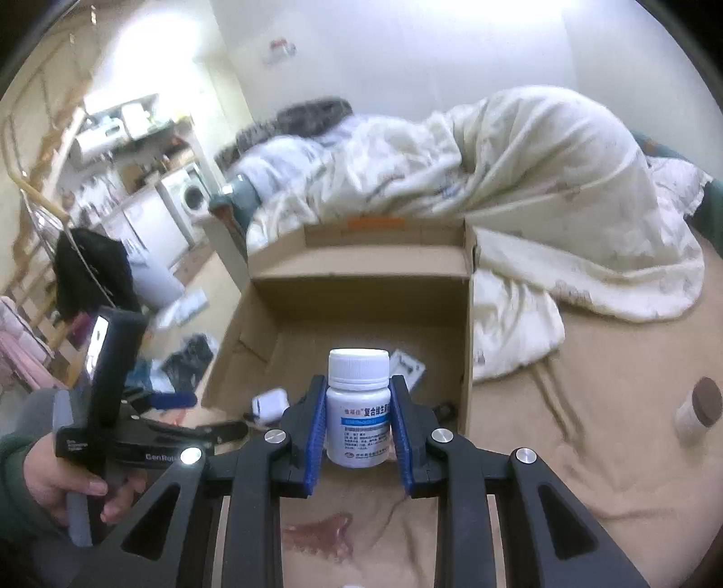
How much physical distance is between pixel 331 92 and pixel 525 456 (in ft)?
6.083

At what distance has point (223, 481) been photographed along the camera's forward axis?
2.37 inches

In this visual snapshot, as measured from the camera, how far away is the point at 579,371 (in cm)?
27.2

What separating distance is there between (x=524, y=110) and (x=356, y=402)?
544 mm

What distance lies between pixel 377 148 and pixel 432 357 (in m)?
0.471

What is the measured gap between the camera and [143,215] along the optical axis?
1.912 meters

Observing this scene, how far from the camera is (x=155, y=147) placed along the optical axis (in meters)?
2.093

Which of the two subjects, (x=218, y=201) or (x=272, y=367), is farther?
(x=218, y=201)

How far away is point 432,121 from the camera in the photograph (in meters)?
0.554

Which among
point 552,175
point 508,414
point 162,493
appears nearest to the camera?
point 162,493

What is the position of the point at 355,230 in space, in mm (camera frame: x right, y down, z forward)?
(-7, -146, 476)

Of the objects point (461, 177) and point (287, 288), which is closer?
point (287, 288)

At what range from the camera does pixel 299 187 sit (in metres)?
0.509

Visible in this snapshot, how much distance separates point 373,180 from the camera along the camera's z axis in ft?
1.507

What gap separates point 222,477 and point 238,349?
0.307 m

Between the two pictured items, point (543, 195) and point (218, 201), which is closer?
point (543, 195)

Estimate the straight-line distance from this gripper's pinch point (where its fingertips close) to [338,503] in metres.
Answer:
0.213

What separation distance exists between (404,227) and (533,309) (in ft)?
0.809

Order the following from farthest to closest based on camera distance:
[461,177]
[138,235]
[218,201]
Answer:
1. [138,235]
2. [218,201]
3. [461,177]

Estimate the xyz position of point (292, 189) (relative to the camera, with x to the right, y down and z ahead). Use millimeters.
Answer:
(-136, -251, 512)

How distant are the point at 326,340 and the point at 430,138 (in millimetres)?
498

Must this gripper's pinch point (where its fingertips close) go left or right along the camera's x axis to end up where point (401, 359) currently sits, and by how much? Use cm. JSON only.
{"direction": "right", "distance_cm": 5.0}

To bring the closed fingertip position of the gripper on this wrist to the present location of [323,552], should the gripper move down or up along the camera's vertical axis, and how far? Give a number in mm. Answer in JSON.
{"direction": "down", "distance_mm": 213}

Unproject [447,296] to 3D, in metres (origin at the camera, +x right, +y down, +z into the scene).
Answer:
(0.100, -0.020, 0.307)

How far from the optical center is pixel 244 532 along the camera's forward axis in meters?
0.041

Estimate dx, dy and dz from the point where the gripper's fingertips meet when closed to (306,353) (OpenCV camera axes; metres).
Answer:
(-0.079, 0.021, 0.269)

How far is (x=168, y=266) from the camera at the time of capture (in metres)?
2.264
